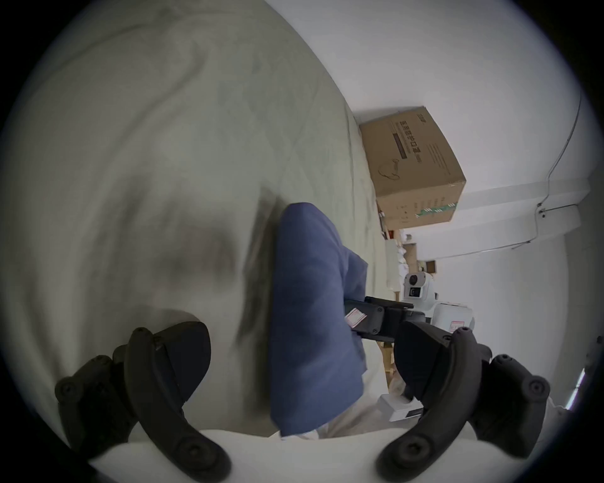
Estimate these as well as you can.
Operator: Point 161,155 vs point 414,113, which is nearer the lens?
[A] point 414,113
[B] point 161,155
Robot: B
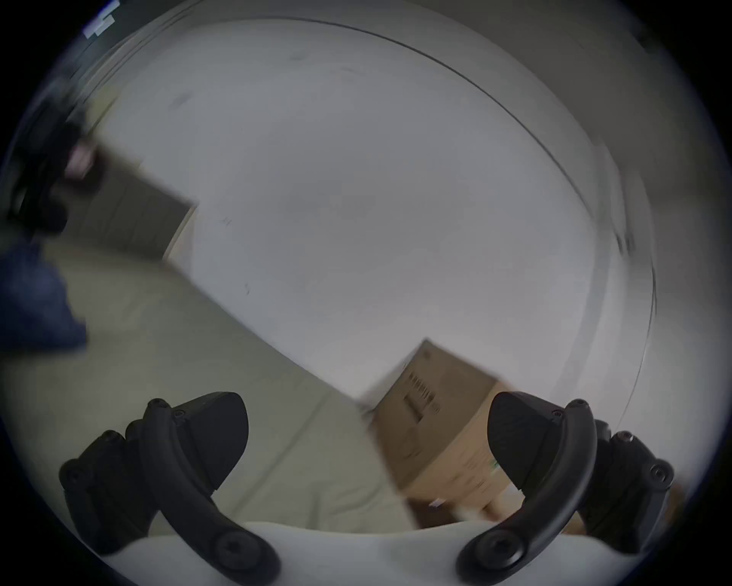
Operator: Point 313,472 vs point 547,245, which is nearer the lens?
[A] point 547,245
[B] point 313,472
Robot: B
